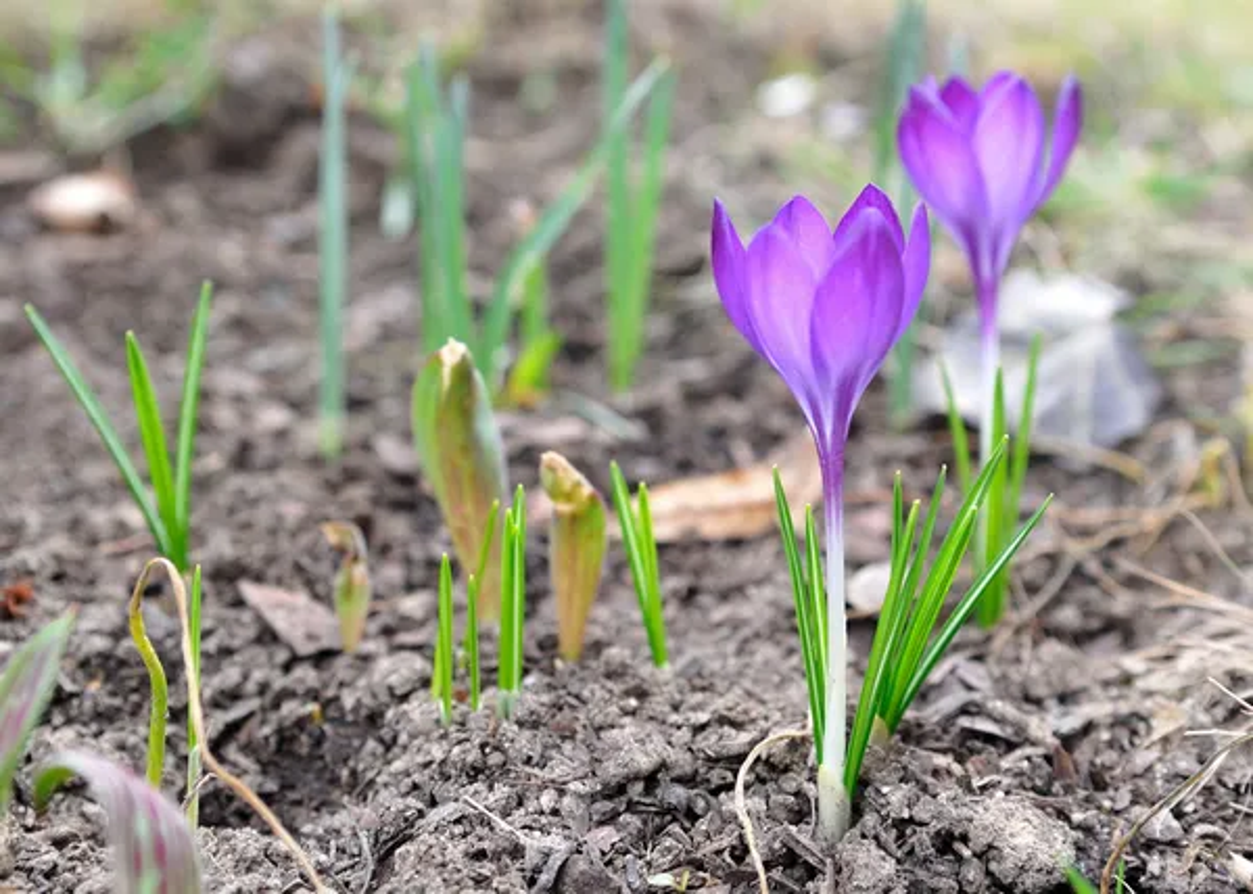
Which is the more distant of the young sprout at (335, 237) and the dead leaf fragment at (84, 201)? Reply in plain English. The dead leaf fragment lies farther out.
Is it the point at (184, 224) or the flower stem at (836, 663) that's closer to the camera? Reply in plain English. Going with the flower stem at (836, 663).
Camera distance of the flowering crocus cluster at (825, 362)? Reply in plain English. It's roughly 35.7 centimeters from the lens.
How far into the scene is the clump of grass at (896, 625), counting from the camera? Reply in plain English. Its depth is about 37.7 centimeters.
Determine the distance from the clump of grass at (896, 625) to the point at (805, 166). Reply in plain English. Around 39.1 centimeters, point to point.
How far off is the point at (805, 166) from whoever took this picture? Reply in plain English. Roughly 74.3 centimeters from the viewpoint.
